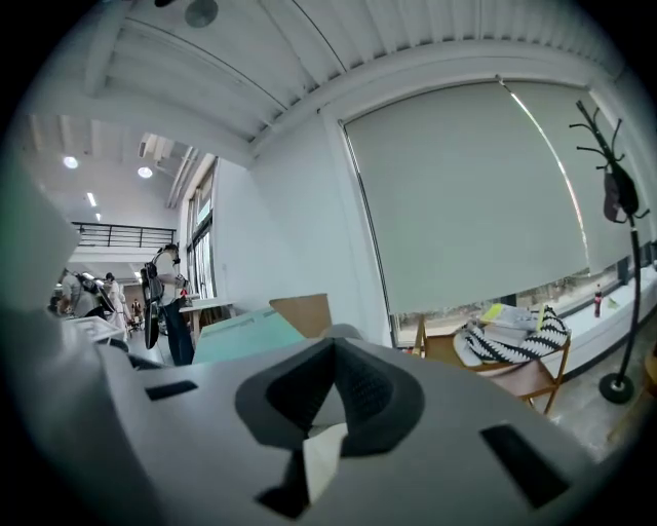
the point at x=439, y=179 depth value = 891 mm
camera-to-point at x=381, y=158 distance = 1094 mm
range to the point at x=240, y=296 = 1710 mm
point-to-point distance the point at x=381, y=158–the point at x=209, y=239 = 3758 mm
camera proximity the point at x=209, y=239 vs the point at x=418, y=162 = The point at x=418, y=162
